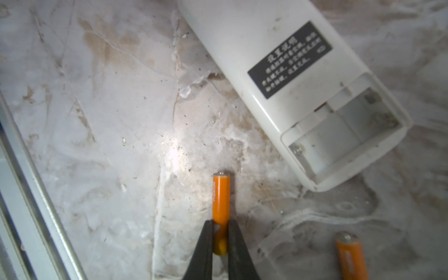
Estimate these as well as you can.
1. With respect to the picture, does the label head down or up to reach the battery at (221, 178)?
down
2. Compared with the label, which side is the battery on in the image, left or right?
left
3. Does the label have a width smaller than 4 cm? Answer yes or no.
Yes.
